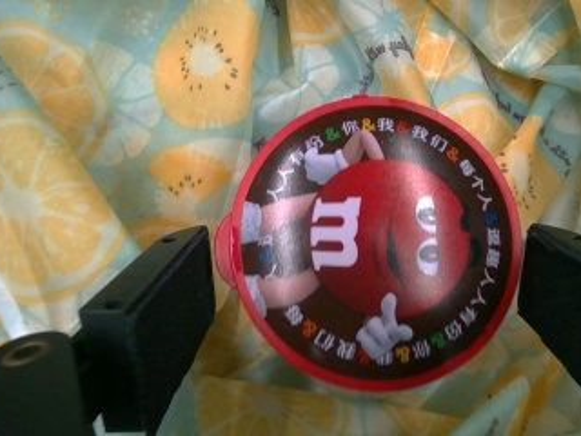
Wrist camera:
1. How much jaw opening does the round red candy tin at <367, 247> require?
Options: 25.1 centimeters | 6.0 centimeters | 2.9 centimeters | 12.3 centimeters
6.0 centimeters
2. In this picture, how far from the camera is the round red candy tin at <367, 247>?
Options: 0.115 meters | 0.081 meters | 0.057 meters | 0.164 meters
0.081 meters
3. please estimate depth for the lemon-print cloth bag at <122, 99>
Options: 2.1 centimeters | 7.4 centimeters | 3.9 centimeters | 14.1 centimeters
14.1 centimeters
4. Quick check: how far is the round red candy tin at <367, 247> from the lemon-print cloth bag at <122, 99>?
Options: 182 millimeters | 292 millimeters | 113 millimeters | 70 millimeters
113 millimeters
